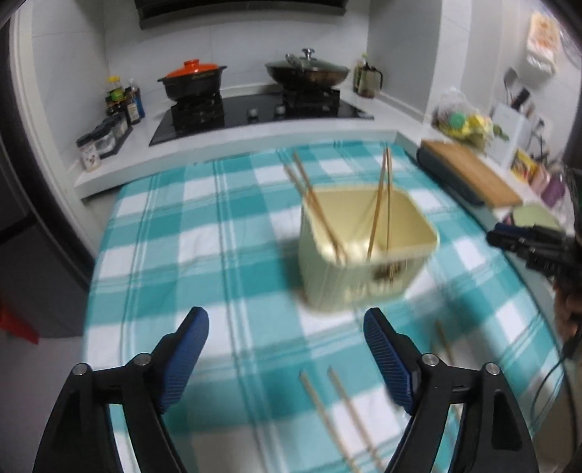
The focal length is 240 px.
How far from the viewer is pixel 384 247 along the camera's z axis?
1.285 feet

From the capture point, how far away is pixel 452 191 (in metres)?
0.532

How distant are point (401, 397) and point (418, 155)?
0.715 m

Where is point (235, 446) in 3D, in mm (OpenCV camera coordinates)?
(-63, 242, 193)

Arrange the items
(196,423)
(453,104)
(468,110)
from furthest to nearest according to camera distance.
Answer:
(453,104), (468,110), (196,423)

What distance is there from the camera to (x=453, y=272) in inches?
14.71

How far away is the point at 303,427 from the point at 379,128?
0.796m

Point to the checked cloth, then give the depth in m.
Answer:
[193,231], 0.427 m

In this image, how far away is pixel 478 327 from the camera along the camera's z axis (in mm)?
294

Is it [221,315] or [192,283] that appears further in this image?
[192,283]

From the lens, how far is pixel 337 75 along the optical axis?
69.7 cm

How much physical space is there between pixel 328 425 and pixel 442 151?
70.1 centimetres

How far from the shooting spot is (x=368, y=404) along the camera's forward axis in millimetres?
233

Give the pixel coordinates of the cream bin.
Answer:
(368, 258)

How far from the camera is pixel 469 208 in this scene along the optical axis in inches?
19.10

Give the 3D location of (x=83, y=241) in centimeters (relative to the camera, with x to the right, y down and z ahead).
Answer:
(-63.5, 0.7, 52.9)

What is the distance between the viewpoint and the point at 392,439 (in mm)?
194

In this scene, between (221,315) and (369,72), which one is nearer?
(221,315)

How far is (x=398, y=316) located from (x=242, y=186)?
1.348ft
